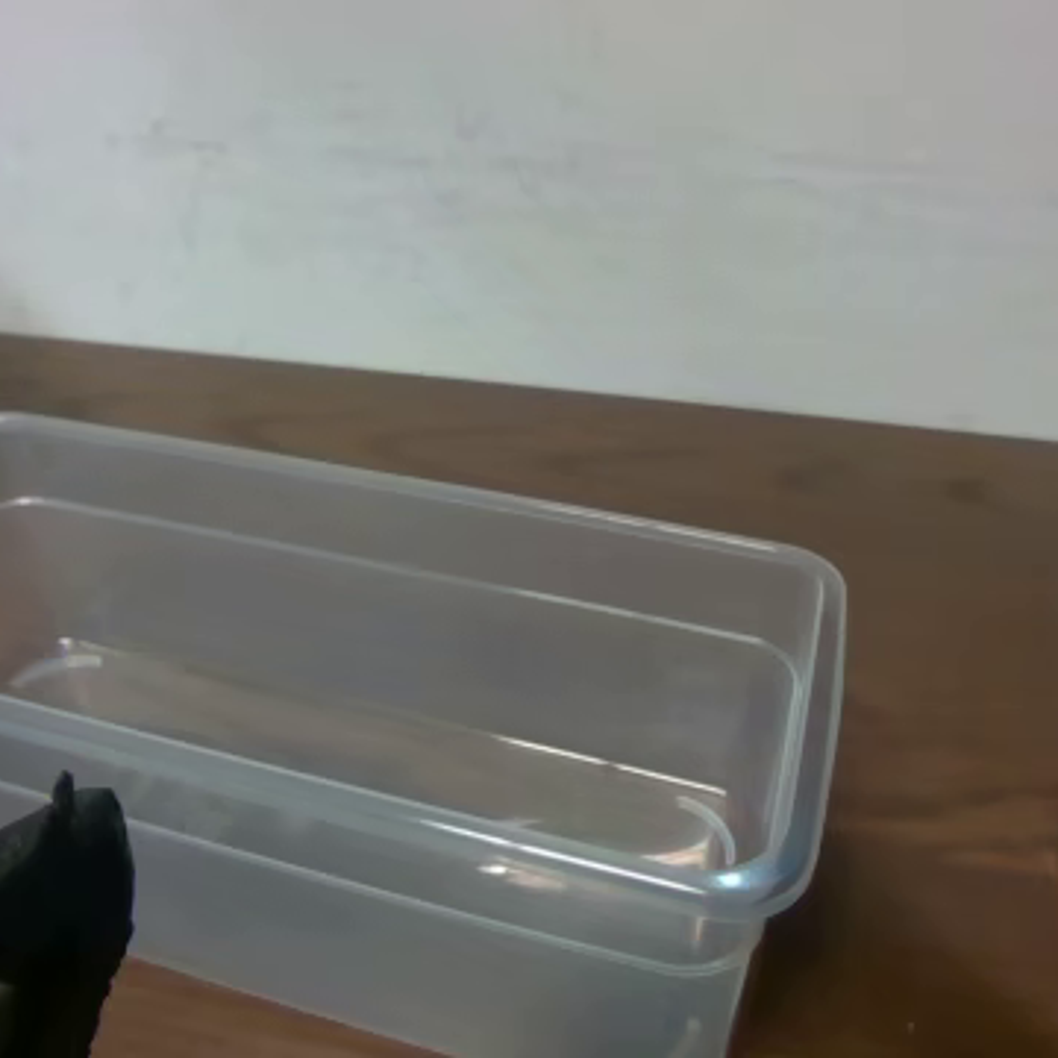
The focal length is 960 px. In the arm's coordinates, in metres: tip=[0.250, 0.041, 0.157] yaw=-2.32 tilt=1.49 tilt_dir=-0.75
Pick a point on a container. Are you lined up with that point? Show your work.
Container: at (448, 706)
Spot straight below the gripper: below the image
Gap right in the image: about -0.058 m
Gap up in the image: about 0.205 m
Image right, in the arm's axes = (cos(yaw), sin(yaw)) = (cos(-2.32), sin(-2.32)) = (-0.681, -0.732)
Image up, in the arm's axes = (-sin(yaw), cos(yaw)) = (0.732, -0.681)
Move = gap right * image right + gap up * image up = -0.058 * (-0.681, -0.732) + 0.205 * (0.732, -0.681) = (0.190, -0.097) m
Goal = tip + move = (0.250, 0.041) + (0.190, -0.097) = (0.440, -0.056) m
Length of the move = sqrt(0.190^2 + (-0.097)^2) = 0.213 m
Lined up (within 0.02 m)? 0.213 >= 0.02, so no
